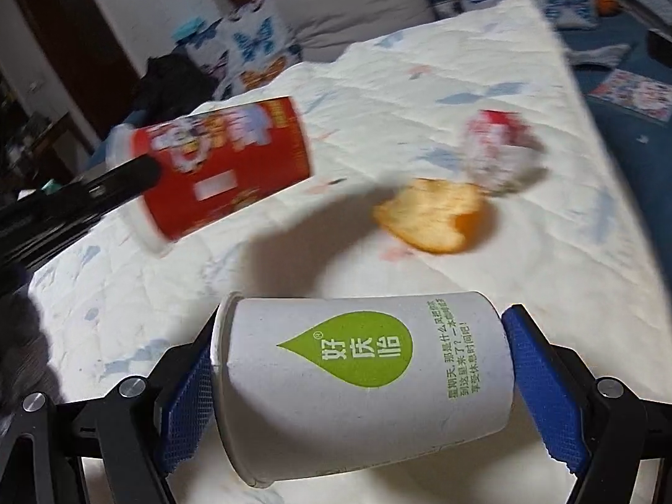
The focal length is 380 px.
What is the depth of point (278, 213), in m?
0.330
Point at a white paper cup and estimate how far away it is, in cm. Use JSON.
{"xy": [362, 378], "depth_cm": 9.1}
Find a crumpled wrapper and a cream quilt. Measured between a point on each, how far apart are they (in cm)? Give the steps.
Crumpled wrapper: pixel (495, 152), depth ≈ 23.3 cm
Cream quilt: pixel (430, 68), depth ≈ 42.9 cm
Offset in the image plane ≈ 12.9 cm
Depth offset = 42.9 - 23.3 = 19.6 cm
Distance = √(offset in the image plane² + depth offset²) = √(12.9² + 19.6²) = 23.5 cm
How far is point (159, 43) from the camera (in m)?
1.841
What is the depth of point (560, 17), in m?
1.075
